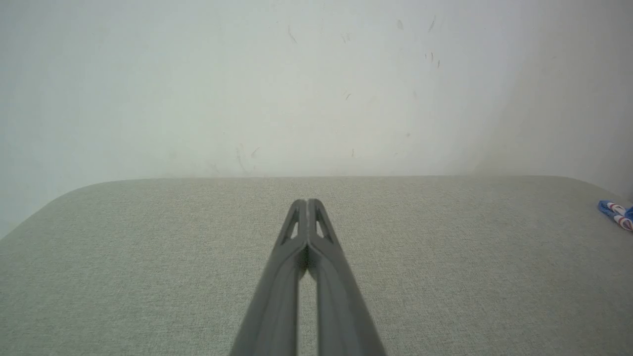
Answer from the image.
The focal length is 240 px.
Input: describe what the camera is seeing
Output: A dark two-fingered gripper points out over a plain grey surface with a pale, scuffed wall behind it and a blue, white and red object partly in view at the right edge.
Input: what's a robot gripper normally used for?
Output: It's used to grasp, hold and move objects.
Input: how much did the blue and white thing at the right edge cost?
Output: Can't tell its price from the photo.
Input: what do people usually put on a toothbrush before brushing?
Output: Toothpaste
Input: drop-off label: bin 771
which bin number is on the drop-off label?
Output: Bin 771
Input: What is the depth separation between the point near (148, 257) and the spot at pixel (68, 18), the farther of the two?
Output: Estimated 14.4 cm.
